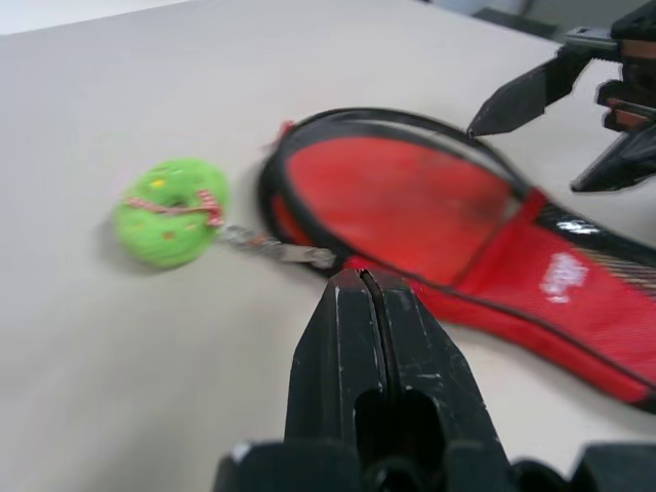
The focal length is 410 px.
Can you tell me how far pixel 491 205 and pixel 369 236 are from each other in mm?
94

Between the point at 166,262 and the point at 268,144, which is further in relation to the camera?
the point at 268,144

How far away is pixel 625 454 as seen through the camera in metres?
0.052

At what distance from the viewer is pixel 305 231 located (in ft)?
0.697

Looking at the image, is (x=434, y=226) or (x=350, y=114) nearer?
(x=434, y=226)

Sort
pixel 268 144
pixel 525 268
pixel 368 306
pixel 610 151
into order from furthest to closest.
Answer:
pixel 268 144 → pixel 525 268 → pixel 610 151 → pixel 368 306

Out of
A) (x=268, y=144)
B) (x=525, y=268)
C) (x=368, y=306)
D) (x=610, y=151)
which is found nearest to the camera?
(x=368, y=306)

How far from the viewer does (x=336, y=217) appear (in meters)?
0.225

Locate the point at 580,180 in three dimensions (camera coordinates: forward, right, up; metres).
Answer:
(0.170, 0.108, 0.029)

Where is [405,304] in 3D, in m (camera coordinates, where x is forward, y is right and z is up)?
(0.074, 0.014, -0.010)

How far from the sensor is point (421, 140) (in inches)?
12.02

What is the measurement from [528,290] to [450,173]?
0.110 m

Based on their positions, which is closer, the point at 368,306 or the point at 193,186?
the point at 368,306

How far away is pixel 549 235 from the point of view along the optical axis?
0.230 m

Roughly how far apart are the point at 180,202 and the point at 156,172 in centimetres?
2.5

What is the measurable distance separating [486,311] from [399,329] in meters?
0.131

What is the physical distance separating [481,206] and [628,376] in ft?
0.402

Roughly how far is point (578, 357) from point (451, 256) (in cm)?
7.4

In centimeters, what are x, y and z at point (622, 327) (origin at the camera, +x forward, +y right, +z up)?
(18.8, 13.9, -3.7)

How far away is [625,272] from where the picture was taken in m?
0.213

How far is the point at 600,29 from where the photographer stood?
210mm

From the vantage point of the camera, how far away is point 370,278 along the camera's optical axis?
86mm

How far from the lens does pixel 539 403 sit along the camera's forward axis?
0.181 meters
